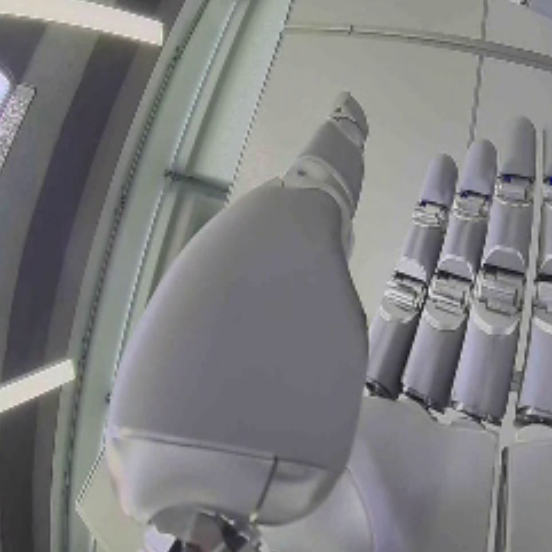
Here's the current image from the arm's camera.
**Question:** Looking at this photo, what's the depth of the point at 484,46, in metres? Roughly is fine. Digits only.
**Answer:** 0.75

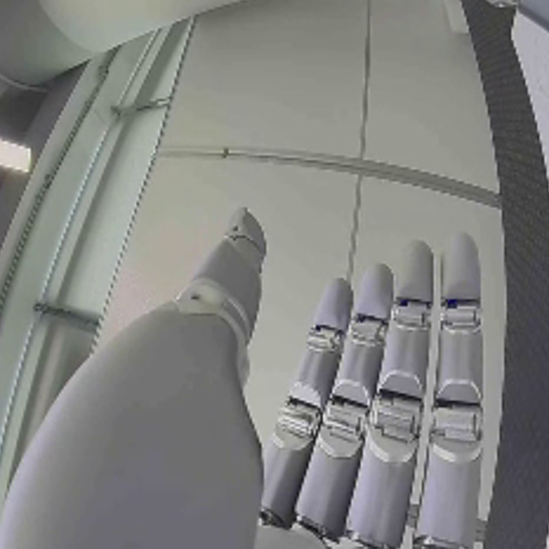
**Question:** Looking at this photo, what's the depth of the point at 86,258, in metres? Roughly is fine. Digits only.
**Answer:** 1.77

